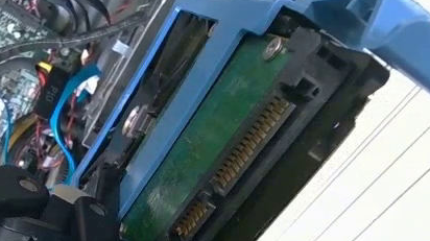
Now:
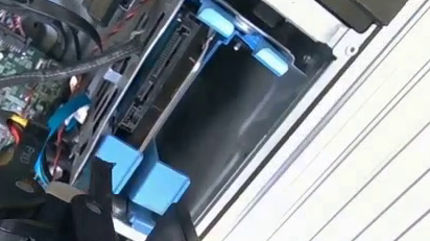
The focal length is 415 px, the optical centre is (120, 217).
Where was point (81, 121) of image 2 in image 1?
[92, 92]
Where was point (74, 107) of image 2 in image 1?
[85, 77]
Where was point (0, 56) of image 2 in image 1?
[17, 36]
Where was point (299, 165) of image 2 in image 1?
hidden
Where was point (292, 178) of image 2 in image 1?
hidden
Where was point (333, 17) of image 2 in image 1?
out of view
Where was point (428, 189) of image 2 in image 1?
[411, 163]
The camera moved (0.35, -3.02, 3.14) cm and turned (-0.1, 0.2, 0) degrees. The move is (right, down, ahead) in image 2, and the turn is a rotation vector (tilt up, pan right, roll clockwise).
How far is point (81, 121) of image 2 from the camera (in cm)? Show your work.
Same point in image 1: (92, 92)
Lens distortion: small
Corrected for the turn = (92, 92) rotated by (0.1, -0.2, 0) degrees = (91, 91)
Disparity in y = 91 - 121 = -30 px
Pixels from centre = 91 - 217 = -126 px
Depth = (focal length × move down - pixels from centre × move ahead) / disparity = (415 × (-3.02) - (-126) × 3.14) / (-30) = (-1253.3 - (-395.64)) / (-30) = -857.66 / (-30) = 28.6 cm
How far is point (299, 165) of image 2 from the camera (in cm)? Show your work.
Same point in image 1: hidden, so can't triangulate
Depth by eye ≈ 37.7 cm
